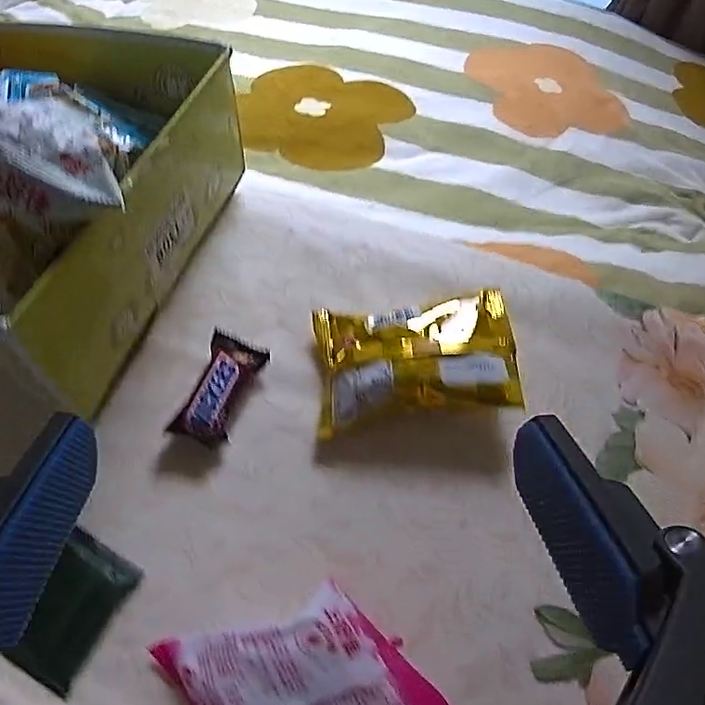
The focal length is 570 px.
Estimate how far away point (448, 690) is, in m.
0.234
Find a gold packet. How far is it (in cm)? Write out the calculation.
Location: (416, 365)
Edge pixels: (321, 376), (516, 347)
Apparent size = √((516 − 321)² + (376 − 347)²) = 197 px
Actual size ≈ 12.1 cm
Distance = focal length × actual size ÷ apparent size = 570 × 12.1 ÷ 197 = 35.0 cm
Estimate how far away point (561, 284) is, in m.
0.399
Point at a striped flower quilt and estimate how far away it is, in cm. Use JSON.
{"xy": [486, 100], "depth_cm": 85.8}
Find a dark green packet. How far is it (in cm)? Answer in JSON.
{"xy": [73, 601], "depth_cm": 26.9}
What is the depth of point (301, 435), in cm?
33.8
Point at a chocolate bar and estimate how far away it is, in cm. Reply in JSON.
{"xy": [219, 385], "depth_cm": 34.3}
